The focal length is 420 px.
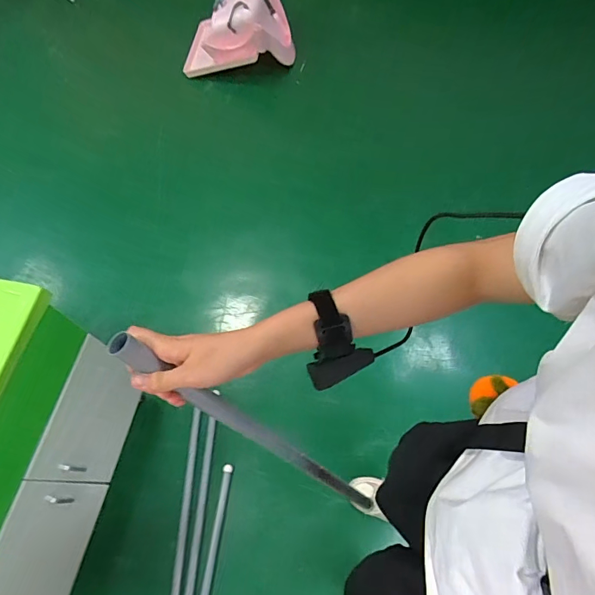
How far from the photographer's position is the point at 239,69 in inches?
96.77

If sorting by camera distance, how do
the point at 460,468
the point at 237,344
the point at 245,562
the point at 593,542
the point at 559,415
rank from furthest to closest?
the point at 245,562 > the point at 460,468 > the point at 237,344 > the point at 559,415 > the point at 593,542

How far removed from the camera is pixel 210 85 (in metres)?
2.481

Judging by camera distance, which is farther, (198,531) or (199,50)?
(199,50)

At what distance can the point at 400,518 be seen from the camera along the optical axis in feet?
2.554

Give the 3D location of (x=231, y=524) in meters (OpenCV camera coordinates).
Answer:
(-0.209, 0.716, 1.318)

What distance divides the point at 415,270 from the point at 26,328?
0.802 meters

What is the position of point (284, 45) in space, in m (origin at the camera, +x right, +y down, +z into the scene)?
(-0.082, -1.548, 2.567)

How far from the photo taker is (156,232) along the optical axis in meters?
1.912

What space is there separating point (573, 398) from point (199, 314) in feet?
5.263

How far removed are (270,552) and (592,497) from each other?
128.4 cm

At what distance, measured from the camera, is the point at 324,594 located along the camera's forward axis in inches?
50.62

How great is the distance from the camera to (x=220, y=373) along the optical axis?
39.4 cm

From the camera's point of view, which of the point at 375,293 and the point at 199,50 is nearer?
the point at 375,293

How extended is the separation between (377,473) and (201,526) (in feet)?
1.958

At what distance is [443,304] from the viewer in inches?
16.79

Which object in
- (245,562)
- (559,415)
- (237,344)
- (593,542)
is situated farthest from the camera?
(245,562)

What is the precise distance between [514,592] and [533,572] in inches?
1.23

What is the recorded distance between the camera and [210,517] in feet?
4.447

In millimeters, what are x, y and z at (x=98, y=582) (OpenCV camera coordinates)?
(-608, 868, 1272)

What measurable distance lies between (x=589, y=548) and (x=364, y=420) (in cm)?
121.0

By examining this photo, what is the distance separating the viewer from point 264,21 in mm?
2358
